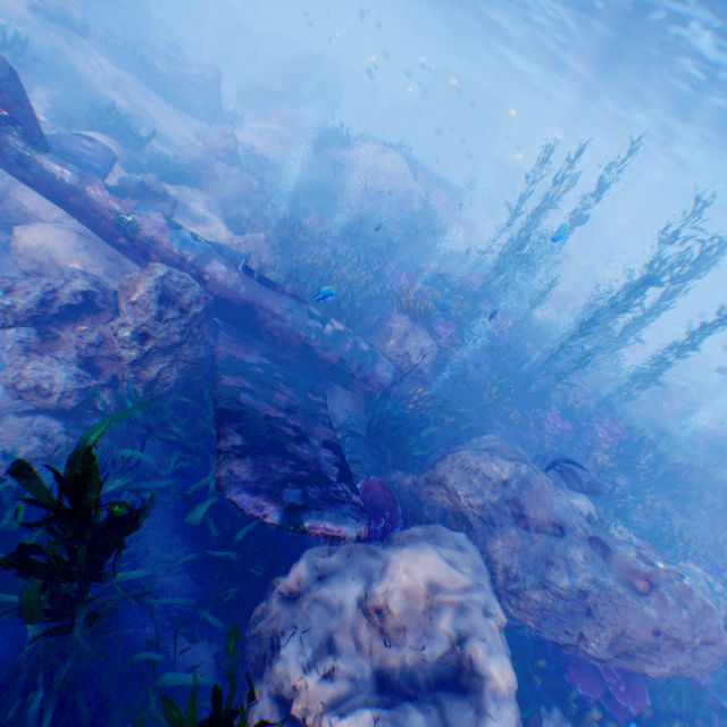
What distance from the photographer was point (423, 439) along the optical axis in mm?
9789

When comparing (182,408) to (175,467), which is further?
(182,408)

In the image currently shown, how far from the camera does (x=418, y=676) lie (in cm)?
448

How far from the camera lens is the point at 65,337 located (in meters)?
6.68

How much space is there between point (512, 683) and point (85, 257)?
34.4 feet

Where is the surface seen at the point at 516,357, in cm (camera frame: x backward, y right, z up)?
(-1491, 627, 26)

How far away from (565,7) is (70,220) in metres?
23.2

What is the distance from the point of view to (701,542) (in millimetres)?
10891

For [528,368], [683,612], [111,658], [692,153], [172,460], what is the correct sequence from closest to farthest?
[111,658] < [172,460] < [683,612] < [528,368] < [692,153]

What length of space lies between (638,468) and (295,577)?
12.8 metres

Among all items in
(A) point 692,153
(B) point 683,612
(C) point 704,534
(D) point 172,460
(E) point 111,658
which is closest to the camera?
(E) point 111,658

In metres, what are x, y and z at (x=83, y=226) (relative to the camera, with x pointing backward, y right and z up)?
(-8.52, -6.57, 3.21)

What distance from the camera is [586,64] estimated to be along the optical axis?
22.4 m

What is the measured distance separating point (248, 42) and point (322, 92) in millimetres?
10958

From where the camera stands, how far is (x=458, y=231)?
1125 inches

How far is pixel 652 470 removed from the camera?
13.0 m

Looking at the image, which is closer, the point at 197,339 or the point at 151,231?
the point at 197,339

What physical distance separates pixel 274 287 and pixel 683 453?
20.3 metres

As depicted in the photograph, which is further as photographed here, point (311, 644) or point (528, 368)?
point (528, 368)

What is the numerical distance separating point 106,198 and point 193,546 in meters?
7.10

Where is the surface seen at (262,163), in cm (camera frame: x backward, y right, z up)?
(-1930, -534, 1064)

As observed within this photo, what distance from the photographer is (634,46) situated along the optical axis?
16984 mm

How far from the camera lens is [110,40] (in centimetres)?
1753
